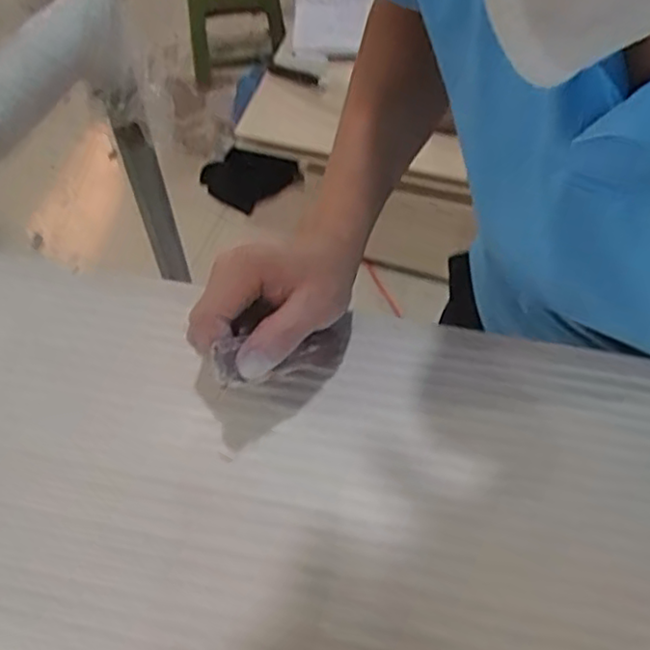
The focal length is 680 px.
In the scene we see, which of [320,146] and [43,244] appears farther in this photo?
[43,244]

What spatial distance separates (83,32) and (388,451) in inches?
24.44

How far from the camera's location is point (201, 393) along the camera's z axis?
45.9 centimetres

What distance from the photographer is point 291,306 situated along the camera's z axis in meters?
0.41

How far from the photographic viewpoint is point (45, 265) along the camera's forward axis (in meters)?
1.67

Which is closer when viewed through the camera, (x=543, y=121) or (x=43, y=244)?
(x=543, y=121)

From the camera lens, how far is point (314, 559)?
39.8 centimetres

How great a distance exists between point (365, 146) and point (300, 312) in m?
0.15

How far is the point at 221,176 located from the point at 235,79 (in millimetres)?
387

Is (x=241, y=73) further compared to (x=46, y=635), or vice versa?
(x=241, y=73)

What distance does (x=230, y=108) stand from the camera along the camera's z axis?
80.78 inches

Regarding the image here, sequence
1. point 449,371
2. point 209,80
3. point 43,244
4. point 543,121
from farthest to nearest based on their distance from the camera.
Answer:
point 209,80 > point 43,244 > point 449,371 > point 543,121

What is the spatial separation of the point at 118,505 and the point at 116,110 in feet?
2.06

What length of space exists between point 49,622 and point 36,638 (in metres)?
0.01

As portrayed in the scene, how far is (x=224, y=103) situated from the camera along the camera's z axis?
80.18 inches

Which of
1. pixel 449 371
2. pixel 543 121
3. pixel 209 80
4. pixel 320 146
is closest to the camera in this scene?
pixel 543 121

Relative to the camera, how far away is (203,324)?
0.40 meters

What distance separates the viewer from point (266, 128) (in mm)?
1507

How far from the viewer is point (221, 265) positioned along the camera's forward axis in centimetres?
42.6

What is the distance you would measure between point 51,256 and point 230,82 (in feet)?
2.53

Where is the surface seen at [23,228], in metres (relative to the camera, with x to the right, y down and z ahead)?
(-0.813, -0.262, 1.842)

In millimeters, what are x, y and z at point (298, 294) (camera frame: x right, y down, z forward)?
(-16, -18, 412)

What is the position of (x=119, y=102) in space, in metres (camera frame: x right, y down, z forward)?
(-0.266, -0.287, 0.883)
